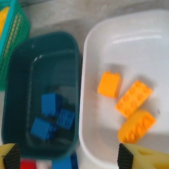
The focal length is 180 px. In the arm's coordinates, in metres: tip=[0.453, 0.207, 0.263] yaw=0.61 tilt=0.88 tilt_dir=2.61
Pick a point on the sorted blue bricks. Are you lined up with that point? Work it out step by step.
Sorted blue bricks: at (42, 128)
Spot straight below the gripper: (133, 146)
Offset right in the picture ~ -0.164 m
Offset up in the picture ~ 0.034 m
Picture right, in the arm's axes = (cos(yaw), sin(yaw)) = (cos(0.61), sin(0.61)) = (0.820, 0.573)
Picture up, in the arm's axes = (-sin(yaw), cos(yaw)) = (-0.573, 0.820)
Move = offset right * picture right + offset up * picture up = -0.164 * (0.820, 0.573) + 0.034 * (-0.573, 0.820) = (-0.154, -0.066) m
Target = tip + move = (0.453, 0.207) + (-0.154, -0.066) = (0.299, 0.141) m
Length of the move = sqrt((-0.154)**2 + (-0.066)**2) = 0.168 m
Lined up (within 0.02 m)? 0.168 >= 0.02, so no
